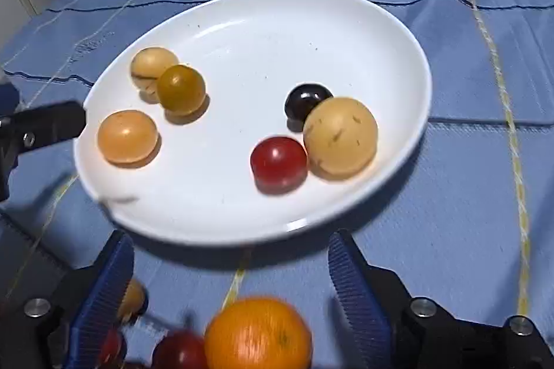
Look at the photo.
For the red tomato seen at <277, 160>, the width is 31 mm.
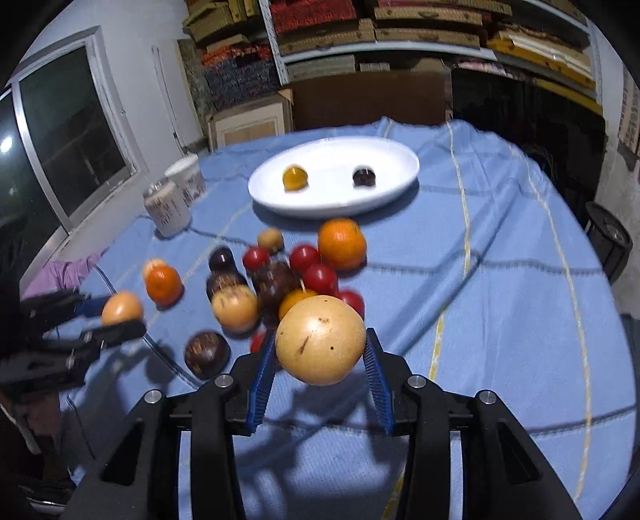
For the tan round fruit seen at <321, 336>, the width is 38 mm.
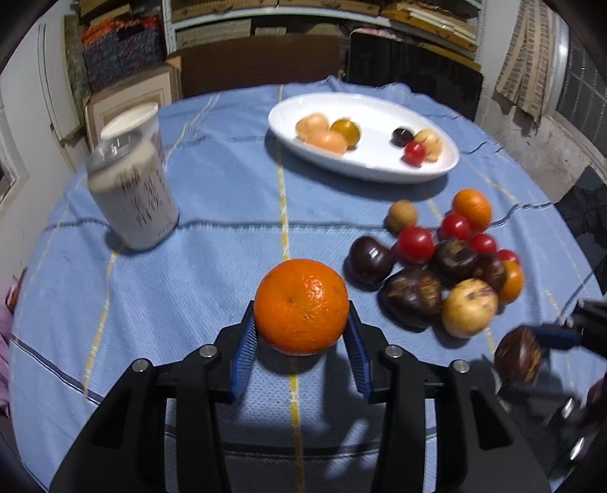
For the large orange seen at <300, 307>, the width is 42 mm.
